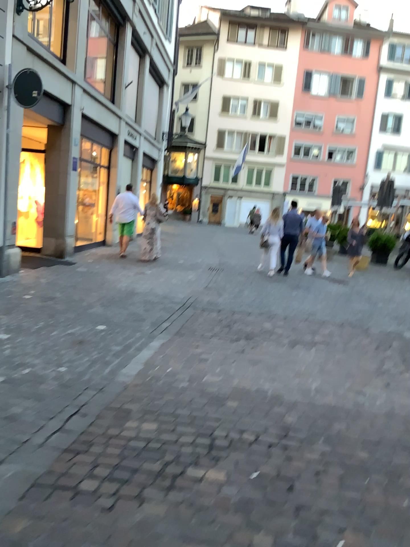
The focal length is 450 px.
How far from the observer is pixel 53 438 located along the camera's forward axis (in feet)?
8.44

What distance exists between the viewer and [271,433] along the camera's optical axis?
2.81m

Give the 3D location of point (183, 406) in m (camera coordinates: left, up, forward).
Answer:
(0.14, -0.95, 3.12)

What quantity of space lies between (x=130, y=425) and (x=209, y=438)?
1.63 feet

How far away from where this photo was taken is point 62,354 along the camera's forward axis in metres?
3.90

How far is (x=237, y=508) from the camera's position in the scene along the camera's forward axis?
2043mm

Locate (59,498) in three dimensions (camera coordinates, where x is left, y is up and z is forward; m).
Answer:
(0.65, -1.03, 2.04)

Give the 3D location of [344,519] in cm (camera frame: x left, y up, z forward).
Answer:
(-63, -113, 204)

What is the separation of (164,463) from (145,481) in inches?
7.3

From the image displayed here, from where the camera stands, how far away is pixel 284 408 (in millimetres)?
3229

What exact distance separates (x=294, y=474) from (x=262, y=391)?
3.81 feet

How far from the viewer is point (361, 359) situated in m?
4.69

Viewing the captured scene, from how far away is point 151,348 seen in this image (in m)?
4.38

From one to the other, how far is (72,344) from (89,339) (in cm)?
22

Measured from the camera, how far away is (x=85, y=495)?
206 cm

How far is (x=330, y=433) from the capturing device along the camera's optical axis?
290 centimetres
